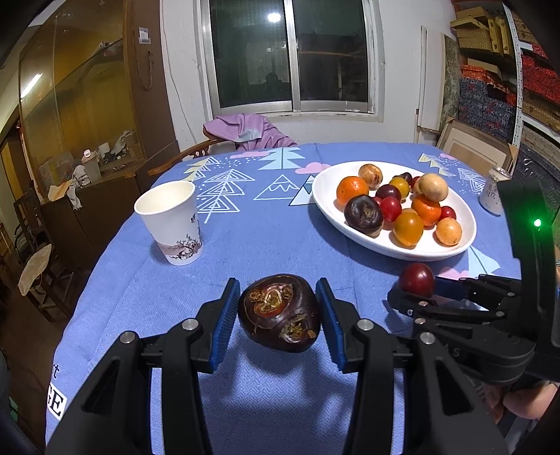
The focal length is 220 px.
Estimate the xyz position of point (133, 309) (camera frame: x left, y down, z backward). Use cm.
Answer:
(15.7, 8.7, -18.0)

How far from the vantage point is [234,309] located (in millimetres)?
103

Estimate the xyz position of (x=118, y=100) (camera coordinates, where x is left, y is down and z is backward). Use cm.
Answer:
(80.0, -63.9, -70.1)

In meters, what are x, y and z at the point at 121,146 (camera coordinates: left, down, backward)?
(0.987, -0.512, -1.011)

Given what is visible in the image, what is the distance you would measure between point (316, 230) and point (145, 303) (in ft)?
0.731

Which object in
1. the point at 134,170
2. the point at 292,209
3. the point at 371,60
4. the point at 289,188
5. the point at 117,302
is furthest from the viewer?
the point at 371,60

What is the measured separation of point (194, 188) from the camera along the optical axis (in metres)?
0.215

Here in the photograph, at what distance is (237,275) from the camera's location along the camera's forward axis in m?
0.223

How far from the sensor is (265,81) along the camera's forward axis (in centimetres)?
118.0

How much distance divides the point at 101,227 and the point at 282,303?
4.172 feet

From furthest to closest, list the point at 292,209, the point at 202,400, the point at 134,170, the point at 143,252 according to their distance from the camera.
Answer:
the point at 134,170
the point at 292,209
the point at 143,252
the point at 202,400

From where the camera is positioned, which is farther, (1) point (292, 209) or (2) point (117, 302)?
(1) point (292, 209)

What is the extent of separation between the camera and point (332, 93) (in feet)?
4.020

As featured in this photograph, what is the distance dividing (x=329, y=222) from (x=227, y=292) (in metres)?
0.207

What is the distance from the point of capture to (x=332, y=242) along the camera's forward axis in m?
0.255

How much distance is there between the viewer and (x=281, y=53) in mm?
1054

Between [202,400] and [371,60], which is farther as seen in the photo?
[371,60]

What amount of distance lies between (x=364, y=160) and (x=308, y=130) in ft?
3.071

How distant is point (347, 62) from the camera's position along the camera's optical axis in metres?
1.080

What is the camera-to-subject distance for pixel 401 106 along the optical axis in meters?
1.138

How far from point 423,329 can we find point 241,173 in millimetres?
418

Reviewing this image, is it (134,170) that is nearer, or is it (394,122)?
(134,170)

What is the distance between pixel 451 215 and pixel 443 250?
61 millimetres
